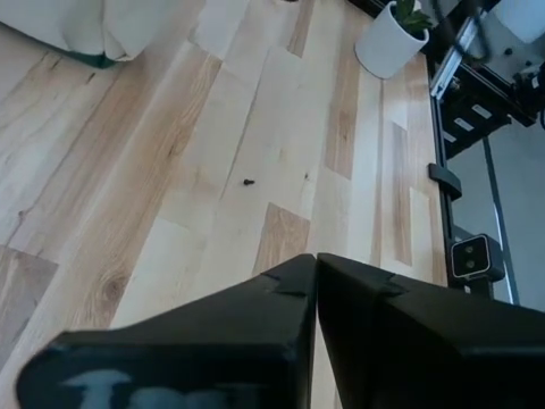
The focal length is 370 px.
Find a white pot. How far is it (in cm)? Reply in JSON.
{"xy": [387, 47], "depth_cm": 50.8}
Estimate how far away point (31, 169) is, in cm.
25.5
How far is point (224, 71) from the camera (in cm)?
39.0
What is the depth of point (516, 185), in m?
2.281
